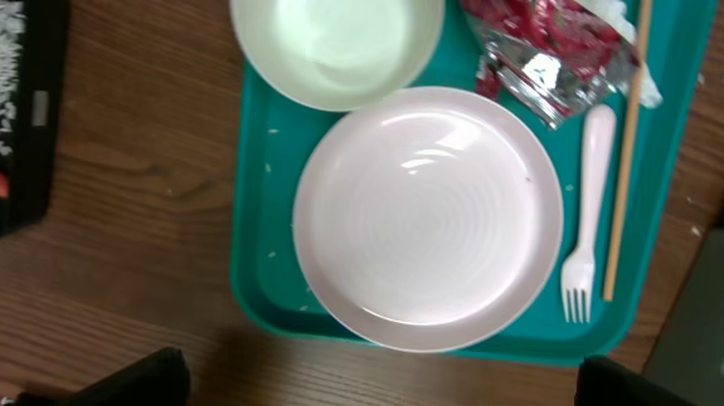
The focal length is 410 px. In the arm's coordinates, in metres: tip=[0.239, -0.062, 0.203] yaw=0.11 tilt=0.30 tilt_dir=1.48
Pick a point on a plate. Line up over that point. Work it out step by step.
Plate: pixel (428, 218)
Going straight down, the gripper lands at: (365, 227)
Offset right in the picture ≈ 0.046 m
Offset up in the picture ≈ 0.007 m
Picture right, in the arm's axes = (cos(yaw), sin(yaw)) = (cos(0.11), sin(0.11)) = (0.994, 0.110)
Picture up, in the arm's axes = (-sin(yaw), cos(yaw)) = (-0.110, 0.994)
Move = offset right × picture right + offset up × picture up = 0.046 × (0.994, 0.110) + 0.007 × (-0.110, 0.994) = (0.045, 0.012) m
Goal = tip + move = (0.239, -0.062) + (0.045, 0.012) = (0.284, -0.050) m
Distance to move = √(0.045² + 0.012²) = 0.047 m
Lined up before the move (within 0.02 m)? 0.047 ≥ 0.02, so no
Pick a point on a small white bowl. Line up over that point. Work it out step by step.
Small white bowl: pixel (339, 50)
Going straight down, the gripper lands at: (365, 227)
Offset right in the picture ≈ -0.019 m
Offset up in the picture ≈ 0.121 m
Picture right, in the arm's axes = (cos(yaw), sin(yaw)) = (cos(0.11), sin(0.11)) = (0.994, 0.110)
Picture up, in the arm's axes = (-sin(yaw), cos(yaw)) = (-0.110, 0.994)
Move = offset right × picture right + offset up × picture up = -0.019 × (0.994, 0.110) + 0.121 × (-0.110, 0.994) = (-0.032, 0.118) m
Goal = tip + move = (0.239, -0.062) + (-0.032, 0.118) = (0.207, 0.056) m
Distance to move = √((-0.032)² + 0.118²) = 0.122 m
Lined up before the move (within 0.02 m)? 0.122 ≥ 0.02, so no
